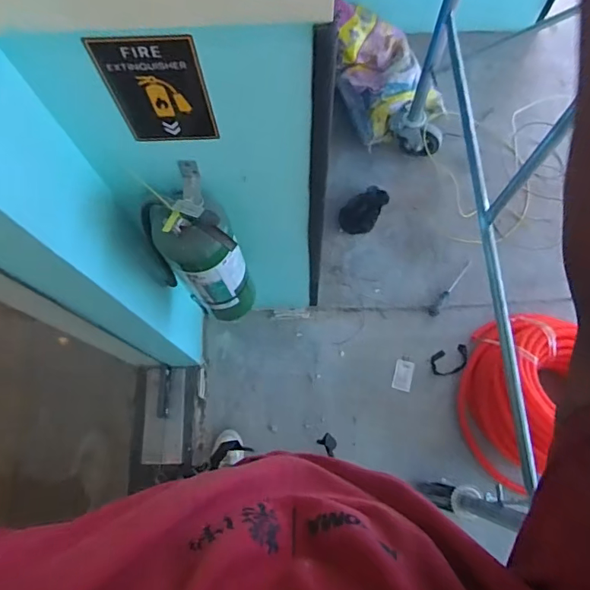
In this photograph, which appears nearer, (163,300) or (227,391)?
(163,300)

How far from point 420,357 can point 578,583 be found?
4.242 feet

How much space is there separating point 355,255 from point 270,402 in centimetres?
55.6

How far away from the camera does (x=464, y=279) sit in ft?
5.081

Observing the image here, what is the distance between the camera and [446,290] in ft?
5.040

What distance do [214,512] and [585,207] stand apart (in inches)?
10.59

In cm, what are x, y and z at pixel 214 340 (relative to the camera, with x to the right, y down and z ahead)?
(-25.7, 14.6, 151.4)

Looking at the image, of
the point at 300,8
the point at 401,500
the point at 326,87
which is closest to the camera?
the point at 401,500

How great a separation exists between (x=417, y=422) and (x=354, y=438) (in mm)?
192

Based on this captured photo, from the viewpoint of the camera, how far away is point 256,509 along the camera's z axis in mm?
297

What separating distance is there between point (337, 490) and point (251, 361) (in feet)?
3.778

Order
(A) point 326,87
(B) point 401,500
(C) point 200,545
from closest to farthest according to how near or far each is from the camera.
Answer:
(C) point 200,545
(B) point 401,500
(A) point 326,87

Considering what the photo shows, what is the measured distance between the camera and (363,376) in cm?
147.8

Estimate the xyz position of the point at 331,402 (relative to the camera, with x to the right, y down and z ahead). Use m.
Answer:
(0.111, 0.330, 1.462)

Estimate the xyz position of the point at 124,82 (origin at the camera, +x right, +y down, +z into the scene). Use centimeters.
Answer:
(-21.5, -26.7, 59.9)

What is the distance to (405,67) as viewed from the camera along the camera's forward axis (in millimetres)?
1645

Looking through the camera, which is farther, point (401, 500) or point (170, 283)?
point (170, 283)

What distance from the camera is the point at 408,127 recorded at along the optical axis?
1594mm

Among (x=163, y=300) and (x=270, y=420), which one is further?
(x=270, y=420)

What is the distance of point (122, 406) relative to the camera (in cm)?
144.8

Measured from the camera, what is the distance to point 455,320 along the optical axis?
1.492 metres

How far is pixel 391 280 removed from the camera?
1548 mm

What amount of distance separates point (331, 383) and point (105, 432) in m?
0.694
